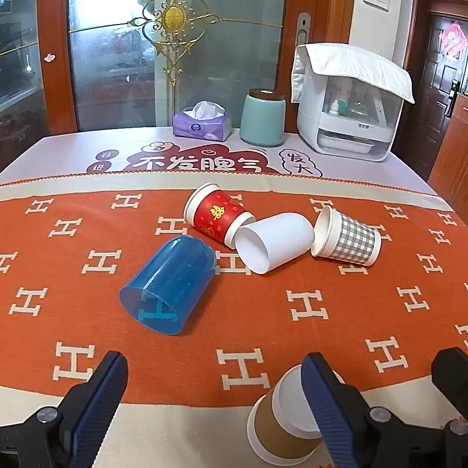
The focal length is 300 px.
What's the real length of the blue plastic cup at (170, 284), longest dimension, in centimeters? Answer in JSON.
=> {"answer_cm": 11.4}
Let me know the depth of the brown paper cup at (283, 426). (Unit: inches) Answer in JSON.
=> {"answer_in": 7.0}
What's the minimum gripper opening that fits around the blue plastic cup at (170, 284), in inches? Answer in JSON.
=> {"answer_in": 2.7}
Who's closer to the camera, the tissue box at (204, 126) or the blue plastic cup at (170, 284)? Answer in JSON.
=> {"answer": "blue plastic cup"}
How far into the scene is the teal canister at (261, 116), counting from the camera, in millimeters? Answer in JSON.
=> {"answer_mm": 638}
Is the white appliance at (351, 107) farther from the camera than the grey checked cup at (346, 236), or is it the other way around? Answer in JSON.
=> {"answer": "white appliance"}
